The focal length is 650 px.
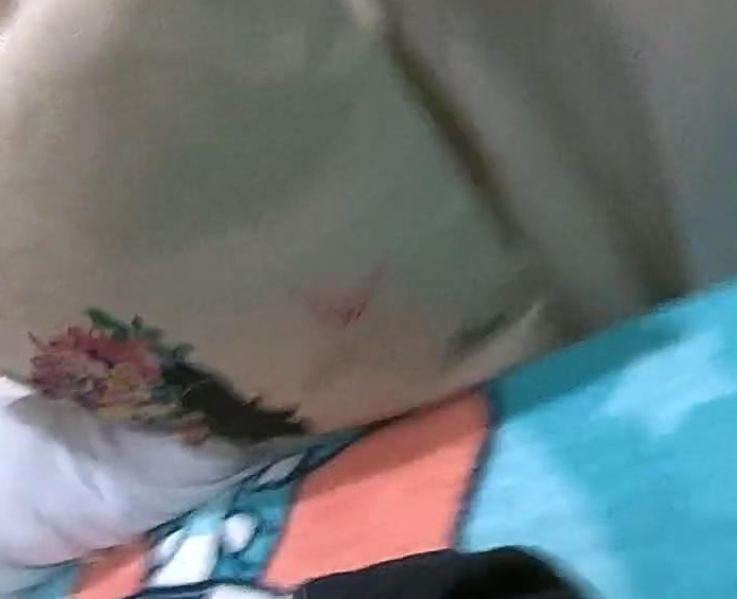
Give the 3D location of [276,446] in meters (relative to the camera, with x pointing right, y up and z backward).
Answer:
(-0.057, -0.090, -0.391)

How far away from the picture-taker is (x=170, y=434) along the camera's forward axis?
0.39 m

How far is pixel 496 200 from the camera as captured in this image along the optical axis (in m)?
0.28

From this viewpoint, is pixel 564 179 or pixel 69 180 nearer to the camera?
pixel 69 180

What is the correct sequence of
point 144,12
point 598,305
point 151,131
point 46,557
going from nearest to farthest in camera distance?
1. point 144,12
2. point 151,131
3. point 598,305
4. point 46,557

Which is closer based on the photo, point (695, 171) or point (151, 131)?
point (151, 131)

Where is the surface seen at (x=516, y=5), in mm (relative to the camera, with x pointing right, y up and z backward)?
(60, 121, -241)

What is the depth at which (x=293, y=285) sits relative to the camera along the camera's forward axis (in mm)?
273

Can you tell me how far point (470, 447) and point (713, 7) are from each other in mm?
226

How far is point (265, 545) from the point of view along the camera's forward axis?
1.150 ft

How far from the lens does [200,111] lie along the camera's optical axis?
0.22 metres

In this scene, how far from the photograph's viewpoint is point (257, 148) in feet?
0.76

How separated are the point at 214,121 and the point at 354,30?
0.06 meters

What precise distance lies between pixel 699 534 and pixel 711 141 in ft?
0.54

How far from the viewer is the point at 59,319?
284mm

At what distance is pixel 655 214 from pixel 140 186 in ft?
0.75

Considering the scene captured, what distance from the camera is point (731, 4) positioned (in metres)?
0.21
